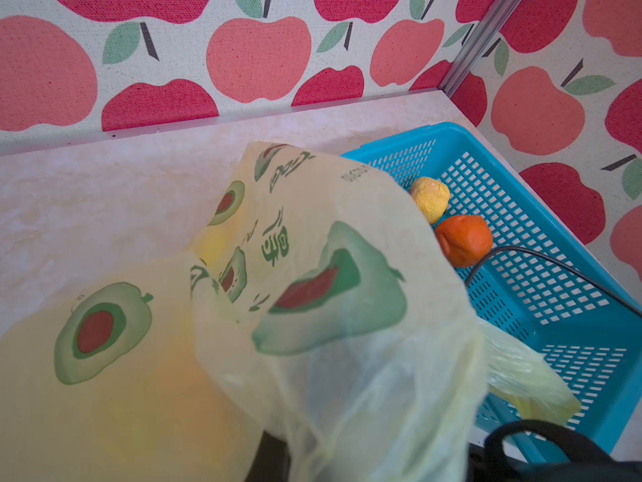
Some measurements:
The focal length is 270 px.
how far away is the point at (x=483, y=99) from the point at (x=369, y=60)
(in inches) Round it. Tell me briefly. I get 13in.
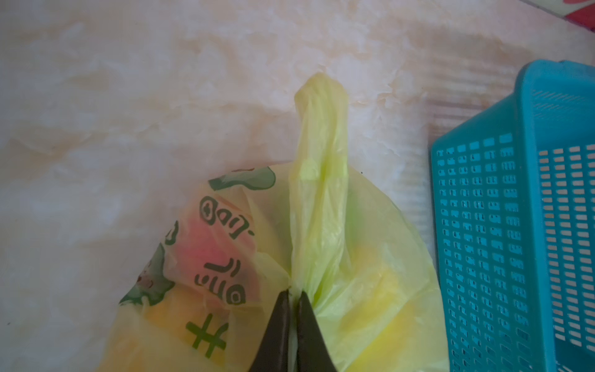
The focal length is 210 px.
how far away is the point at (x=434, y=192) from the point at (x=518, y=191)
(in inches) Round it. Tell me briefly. I get 4in.
